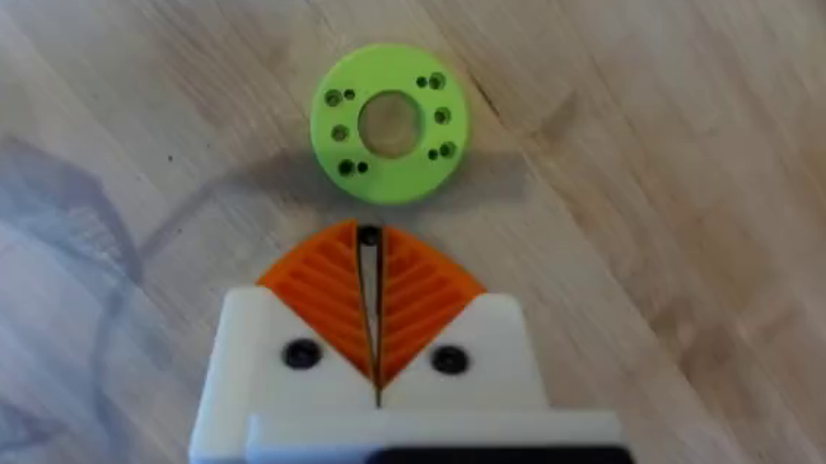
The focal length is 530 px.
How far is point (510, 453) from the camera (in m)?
0.10
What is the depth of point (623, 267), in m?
0.34
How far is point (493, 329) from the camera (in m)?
0.15
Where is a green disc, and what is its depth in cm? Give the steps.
Pixel: (383, 69)
Endpoints: (389, 44), (389, 203)
Apparent size = 203 - 44 = 159 px
Actual size ≈ 8.6 cm
Depth = focal length · actual size / apparent size = 530 · 8.6 / 159 = 28.7 cm
